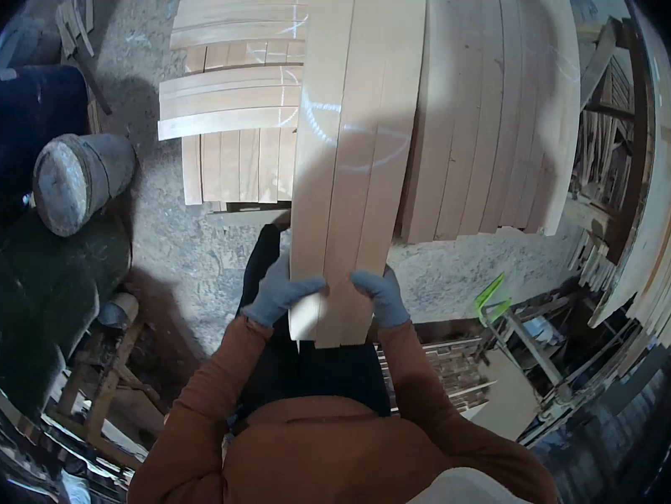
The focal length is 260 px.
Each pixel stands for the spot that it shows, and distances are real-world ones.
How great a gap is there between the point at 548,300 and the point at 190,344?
2.87 meters

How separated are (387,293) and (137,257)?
1.19 metres

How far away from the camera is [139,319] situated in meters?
1.06

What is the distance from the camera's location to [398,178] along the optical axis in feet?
1.01

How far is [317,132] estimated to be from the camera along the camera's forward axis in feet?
0.87

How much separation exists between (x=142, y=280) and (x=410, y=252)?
1348mm

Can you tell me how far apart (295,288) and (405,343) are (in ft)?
0.59

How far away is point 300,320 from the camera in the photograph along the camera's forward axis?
1.313 ft

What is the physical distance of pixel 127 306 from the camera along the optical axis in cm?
98.9

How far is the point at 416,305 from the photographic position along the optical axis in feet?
4.54

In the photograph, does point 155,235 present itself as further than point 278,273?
Yes

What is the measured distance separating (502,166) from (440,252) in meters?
0.92

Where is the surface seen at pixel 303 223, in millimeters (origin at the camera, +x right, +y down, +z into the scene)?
(-40, -36, 317)

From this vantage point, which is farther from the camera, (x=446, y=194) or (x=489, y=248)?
(x=489, y=248)

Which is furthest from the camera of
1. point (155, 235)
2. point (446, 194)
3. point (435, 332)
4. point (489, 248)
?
point (435, 332)

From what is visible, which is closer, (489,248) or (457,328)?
(489,248)

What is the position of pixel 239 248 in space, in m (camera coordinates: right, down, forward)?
(-0.403, -0.017, 1.031)

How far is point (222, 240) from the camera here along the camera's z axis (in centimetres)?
99.7

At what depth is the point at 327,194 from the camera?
304 millimetres

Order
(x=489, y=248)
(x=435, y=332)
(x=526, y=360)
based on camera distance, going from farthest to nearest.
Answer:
(x=526, y=360) > (x=435, y=332) > (x=489, y=248)

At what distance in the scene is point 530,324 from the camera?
4.941 ft

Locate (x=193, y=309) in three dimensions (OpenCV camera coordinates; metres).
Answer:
(-0.737, 0.299, 1.171)

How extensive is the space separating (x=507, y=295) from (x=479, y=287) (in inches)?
12.17
